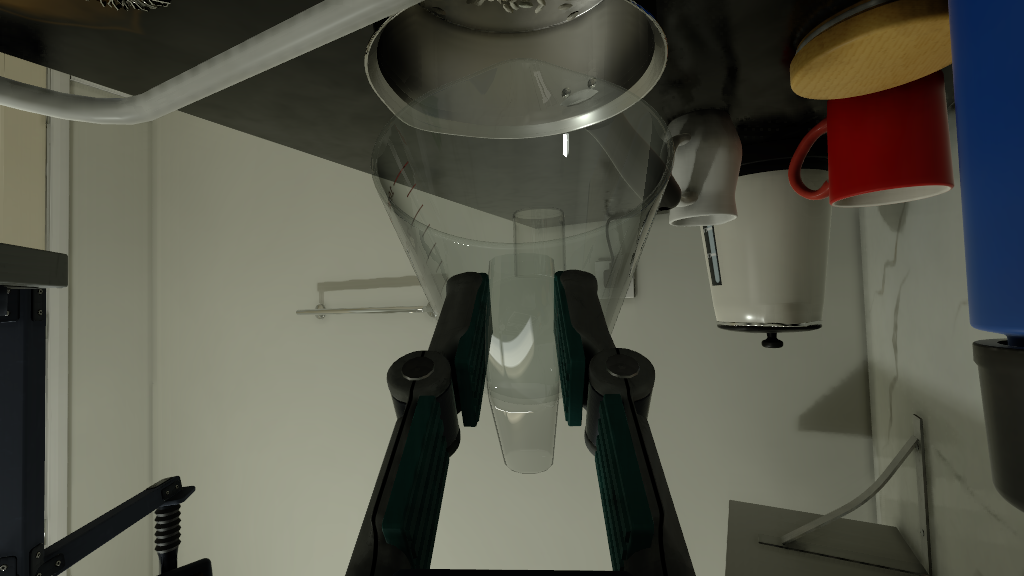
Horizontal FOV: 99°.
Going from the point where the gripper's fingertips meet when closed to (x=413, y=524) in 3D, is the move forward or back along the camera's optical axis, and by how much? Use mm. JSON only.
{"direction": "back", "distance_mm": 61}

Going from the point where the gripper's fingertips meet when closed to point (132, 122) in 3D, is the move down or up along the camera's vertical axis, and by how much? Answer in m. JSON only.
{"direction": "up", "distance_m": 0.057}

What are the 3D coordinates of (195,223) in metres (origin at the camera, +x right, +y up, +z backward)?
(-1.266, 0.258, -1.741)

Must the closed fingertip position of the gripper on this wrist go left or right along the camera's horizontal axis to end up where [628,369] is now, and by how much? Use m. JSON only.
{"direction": "right", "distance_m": 0.023}

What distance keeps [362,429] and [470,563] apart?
0.48 m

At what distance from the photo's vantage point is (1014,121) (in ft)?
0.53

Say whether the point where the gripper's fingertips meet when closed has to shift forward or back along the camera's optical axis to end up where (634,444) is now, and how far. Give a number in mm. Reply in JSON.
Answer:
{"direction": "back", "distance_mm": 53}

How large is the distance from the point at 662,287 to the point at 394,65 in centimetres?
78.7

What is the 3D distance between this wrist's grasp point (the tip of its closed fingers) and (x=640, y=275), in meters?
0.84

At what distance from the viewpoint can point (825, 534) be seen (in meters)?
0.62

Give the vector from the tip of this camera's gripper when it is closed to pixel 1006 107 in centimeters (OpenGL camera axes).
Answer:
(18.2, 8.0, -2.7)

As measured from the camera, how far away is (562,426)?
100.4 centimetres

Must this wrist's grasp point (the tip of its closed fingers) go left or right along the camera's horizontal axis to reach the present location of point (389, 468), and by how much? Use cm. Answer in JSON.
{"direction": "left", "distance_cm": 2.6}

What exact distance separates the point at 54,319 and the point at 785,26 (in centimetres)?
231.1

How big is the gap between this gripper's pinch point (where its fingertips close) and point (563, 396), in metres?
0.03

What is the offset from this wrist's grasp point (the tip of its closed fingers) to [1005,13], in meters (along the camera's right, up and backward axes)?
(0.181, 0.115, -0.027)

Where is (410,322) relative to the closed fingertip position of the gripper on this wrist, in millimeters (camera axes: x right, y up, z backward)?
(-287, -84, -1083)

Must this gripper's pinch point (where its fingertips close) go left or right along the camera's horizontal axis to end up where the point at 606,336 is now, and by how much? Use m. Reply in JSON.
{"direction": "right", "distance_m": 0.021}

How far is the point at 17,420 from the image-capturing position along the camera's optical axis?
0.48m

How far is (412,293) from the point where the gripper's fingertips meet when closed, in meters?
1.12
